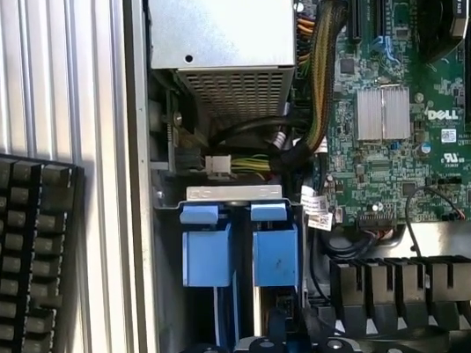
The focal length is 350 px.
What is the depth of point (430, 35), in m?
0.26
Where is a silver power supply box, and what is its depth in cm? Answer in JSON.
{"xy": [229, 46], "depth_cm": 15.0}
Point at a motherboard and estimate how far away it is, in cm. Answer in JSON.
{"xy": [424, 116], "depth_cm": 29.7}
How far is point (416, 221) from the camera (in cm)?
30.2
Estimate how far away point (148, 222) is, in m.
0.15
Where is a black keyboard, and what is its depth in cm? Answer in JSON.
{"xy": [33, 195], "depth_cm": 28.4}
